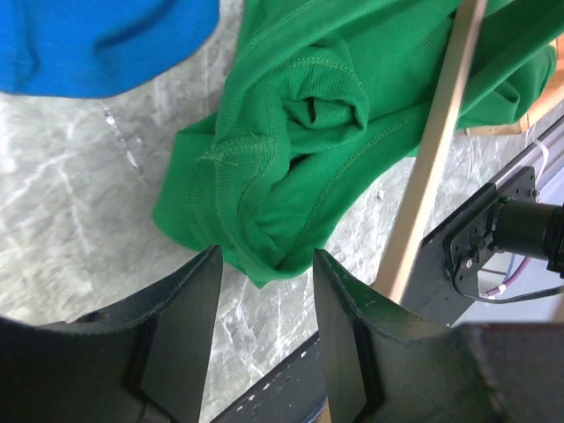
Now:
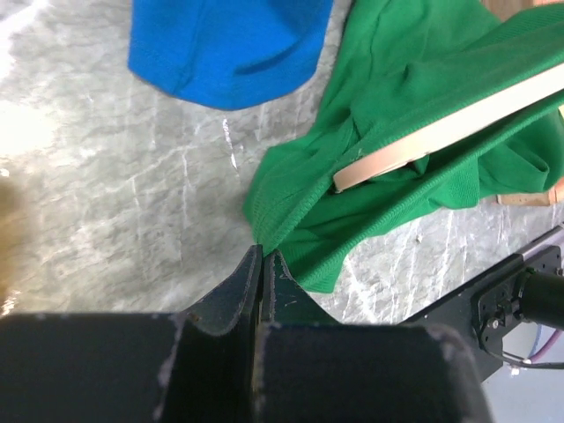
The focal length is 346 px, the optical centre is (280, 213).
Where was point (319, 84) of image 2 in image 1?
[229, 35]
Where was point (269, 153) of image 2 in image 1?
[177, 140]
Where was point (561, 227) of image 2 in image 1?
[535, 144]
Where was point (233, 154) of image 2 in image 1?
[130, 152]
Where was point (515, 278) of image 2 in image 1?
[487, 211]
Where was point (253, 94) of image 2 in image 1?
[137, 69]
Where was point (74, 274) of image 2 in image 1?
out of view
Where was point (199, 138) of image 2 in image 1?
[76, 142]
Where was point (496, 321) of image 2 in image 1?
[469, 260]
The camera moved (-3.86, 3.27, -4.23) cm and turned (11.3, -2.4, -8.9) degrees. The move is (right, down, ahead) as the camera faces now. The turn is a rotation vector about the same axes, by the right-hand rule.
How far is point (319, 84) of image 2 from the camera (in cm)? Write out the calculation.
In image 1: (229, 35)
Lens distortion: small
Without the rotation = (229, 35) rotated by (-11.3, 2.4, 8.9) degrees = (268, 110)
Parallax in x = 268 − 319 = -51 px
Pixels from centre = 268 − 280 = -12 px
Depth = (focal length × move right − pixels from centre × move ahead) ÷ parallax = (346 × (-3.86) − (-12) × (-4.23)) ÷ (-51) = (-1335.56 − 50.76) ÷ (-51) = -1386.32 ÷ (-51) = 27.2 cm
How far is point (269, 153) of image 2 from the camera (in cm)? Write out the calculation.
In image 1: (177, 140)
Lens distortion: small
Without the rotation = (177, 140) rotated by (-11.3, 2.4, 8.9) degrees = (202, 196)
Parallax in x = 202 − 269 = -67 px
Pixels from centre = 202 − 280 = -78 px
Depth = (focal length × move right − pixels from centre × move ahead) ÷ parallax = (346 × (-3.86) − (-78) × (-4.23)) ÷ (-67) = (-1335.56 − 329.94) ÷ (-67) = -1665.5 ÷ (-67) = 24.9 cm
